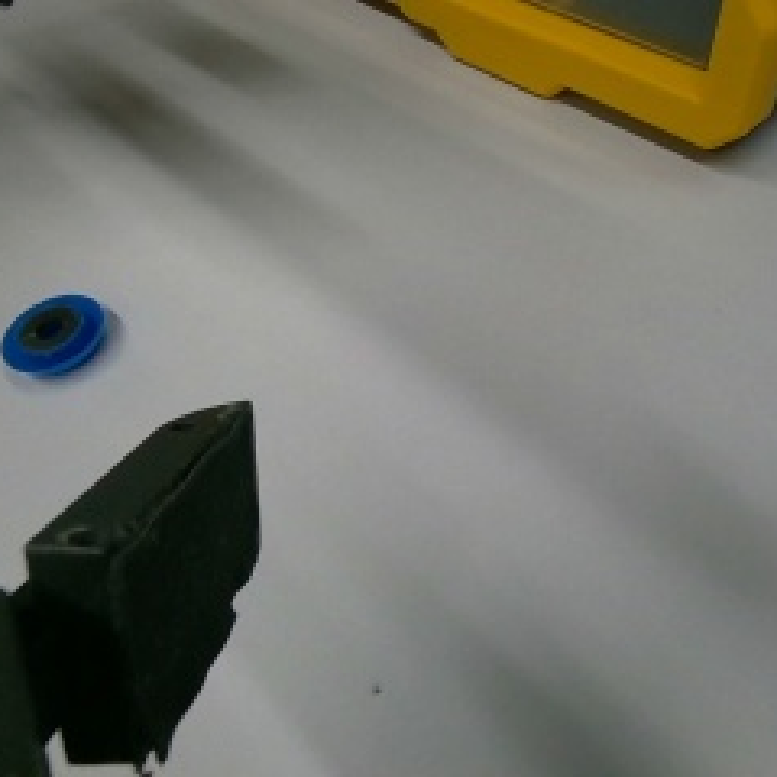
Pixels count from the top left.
<question>Give me the depth of the blue disc. Give it in cm.</question>
<answer>20.2</answer>
<question>What does the blue disc measure across (cm)?</question>
<answer>2.8</answer>
<question>The yellow organiser — depth (cm)?</question>
<answer>22.1</answer>
